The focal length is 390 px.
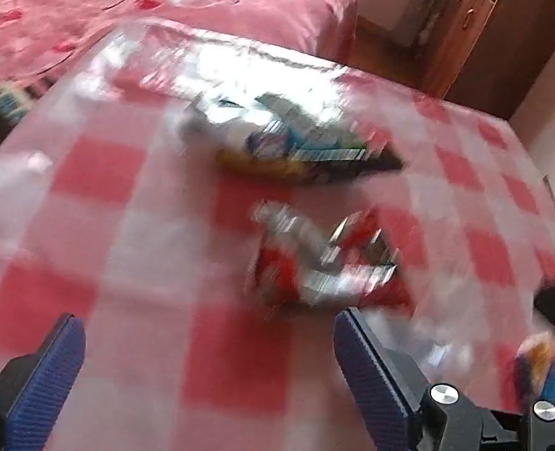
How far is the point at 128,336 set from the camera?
182mm

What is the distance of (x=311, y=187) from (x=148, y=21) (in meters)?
0.29

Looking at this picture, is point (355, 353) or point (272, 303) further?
point (272, 303)

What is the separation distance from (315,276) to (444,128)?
1.039 feet

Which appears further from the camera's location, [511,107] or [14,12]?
[511,107]

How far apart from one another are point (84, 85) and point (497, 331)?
1.292 feet

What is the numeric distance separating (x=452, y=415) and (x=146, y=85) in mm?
333

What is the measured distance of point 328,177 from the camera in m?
0.28

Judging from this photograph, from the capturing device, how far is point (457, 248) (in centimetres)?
30.3

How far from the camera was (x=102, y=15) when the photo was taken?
57.2 cm

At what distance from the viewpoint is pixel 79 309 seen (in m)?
0.18

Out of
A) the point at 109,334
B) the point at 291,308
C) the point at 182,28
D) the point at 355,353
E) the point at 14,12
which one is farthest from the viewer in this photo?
the point at 14,12

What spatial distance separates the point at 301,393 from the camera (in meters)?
0.19

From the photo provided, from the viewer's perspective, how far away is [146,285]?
0.666 ft

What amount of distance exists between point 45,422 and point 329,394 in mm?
156

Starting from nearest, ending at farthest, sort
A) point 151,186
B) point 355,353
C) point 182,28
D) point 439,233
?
1. point 355,353
2. point 151,186
3. point 439,233
4. point 182,28

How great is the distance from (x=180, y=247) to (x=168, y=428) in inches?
4.20

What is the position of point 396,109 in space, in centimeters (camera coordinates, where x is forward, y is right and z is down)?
(42.0, 14.1, -13.0)

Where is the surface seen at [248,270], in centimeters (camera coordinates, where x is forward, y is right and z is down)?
(23.0, -1.7, 2.7)

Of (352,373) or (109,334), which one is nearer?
(352,373)

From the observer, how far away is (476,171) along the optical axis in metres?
0.40

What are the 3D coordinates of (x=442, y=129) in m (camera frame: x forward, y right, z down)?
(0.429, 0.203, -0.111)

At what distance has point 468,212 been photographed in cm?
34.1
